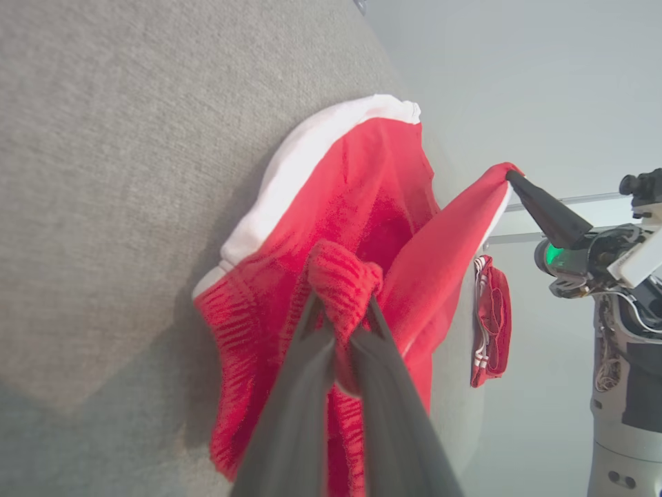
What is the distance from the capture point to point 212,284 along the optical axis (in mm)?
123

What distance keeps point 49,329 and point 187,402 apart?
0.051 metres

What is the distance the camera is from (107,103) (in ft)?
0.341

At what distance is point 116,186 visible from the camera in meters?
0.105

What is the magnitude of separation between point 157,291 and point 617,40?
0.762 metres

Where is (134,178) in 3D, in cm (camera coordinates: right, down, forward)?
(-6.2, -2.2, 11.0)

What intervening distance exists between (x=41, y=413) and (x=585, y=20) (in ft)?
2.453

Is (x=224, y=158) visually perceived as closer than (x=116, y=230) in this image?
No

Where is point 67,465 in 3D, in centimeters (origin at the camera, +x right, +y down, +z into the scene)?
(-7.1, 5.9, 9.3)

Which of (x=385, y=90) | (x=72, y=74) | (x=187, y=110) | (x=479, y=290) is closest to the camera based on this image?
(x=72, y=74)

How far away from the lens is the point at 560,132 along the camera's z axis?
774 mm

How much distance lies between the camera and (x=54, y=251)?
92mm

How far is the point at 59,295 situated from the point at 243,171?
0.078m

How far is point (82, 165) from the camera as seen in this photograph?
9.8cm

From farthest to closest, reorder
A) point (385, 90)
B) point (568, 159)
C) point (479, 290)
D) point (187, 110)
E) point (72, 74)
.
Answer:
point (568, 159) → point (479, 290) → point (385, 90) → point (187, 110) → point (72, 74)

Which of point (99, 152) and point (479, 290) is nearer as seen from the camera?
point (99, 152)

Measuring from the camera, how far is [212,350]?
0.130 m

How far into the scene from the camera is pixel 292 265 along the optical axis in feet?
0.464

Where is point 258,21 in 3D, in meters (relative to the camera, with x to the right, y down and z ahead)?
(-0.035, -0.107, 0.159)

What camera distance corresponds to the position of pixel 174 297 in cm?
11.9

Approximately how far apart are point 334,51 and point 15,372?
22.0cm

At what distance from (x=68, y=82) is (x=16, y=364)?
7.6 cm

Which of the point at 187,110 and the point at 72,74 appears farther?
the point at 187,110
